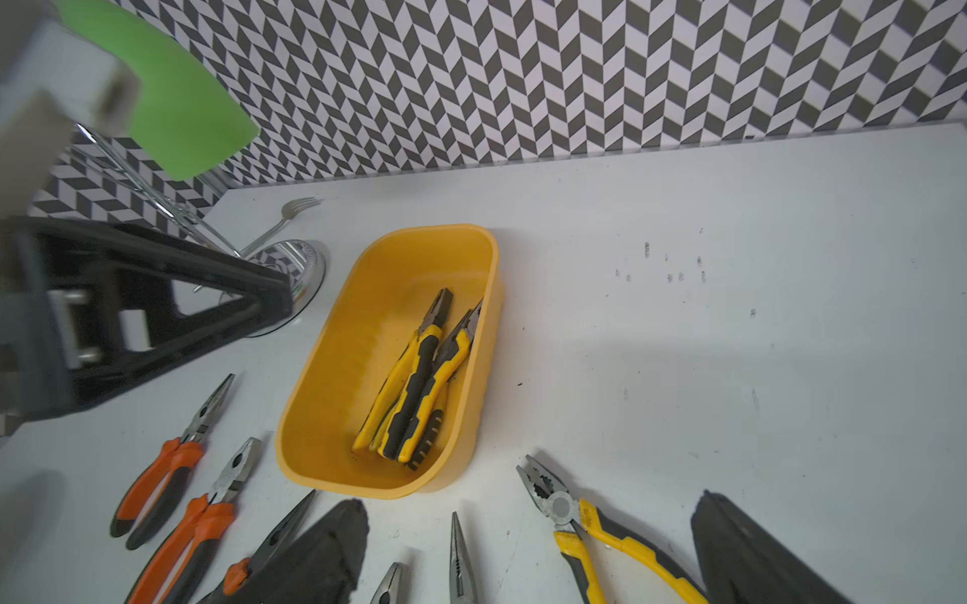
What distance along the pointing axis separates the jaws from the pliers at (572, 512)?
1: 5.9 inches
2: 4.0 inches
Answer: 2
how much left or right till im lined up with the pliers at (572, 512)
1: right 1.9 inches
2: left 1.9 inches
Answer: 1
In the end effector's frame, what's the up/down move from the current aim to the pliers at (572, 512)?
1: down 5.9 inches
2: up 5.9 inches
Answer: 1
